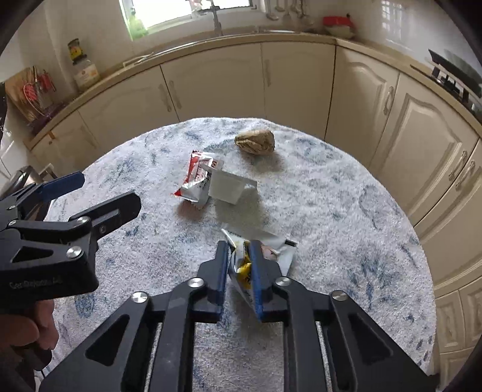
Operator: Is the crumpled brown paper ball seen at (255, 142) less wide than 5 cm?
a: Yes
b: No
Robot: a
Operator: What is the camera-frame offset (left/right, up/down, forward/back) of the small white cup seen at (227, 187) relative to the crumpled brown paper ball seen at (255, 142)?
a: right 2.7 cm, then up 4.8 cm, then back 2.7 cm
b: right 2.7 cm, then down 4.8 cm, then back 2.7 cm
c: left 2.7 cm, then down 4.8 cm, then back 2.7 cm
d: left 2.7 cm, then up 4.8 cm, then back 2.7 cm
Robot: c
